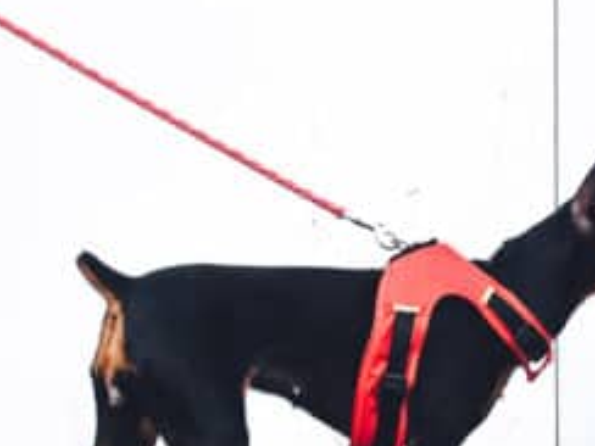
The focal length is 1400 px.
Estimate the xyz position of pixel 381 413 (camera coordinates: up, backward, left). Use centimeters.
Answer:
(-32, -235, -14)

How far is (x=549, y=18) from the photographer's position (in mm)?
2957

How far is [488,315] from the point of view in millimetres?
2351

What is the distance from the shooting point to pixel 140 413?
2.31m

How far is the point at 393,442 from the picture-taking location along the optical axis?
2380 millimetres

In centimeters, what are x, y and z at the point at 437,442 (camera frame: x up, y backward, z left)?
(-36, -232, -23)

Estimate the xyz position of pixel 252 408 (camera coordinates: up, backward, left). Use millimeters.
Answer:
(-400, -3045, 95)

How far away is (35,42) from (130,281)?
0.54 m

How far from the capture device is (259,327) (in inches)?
91.9

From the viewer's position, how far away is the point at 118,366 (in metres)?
2.26

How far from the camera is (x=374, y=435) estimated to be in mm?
2372

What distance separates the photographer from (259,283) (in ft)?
7.75

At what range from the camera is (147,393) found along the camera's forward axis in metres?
2.25
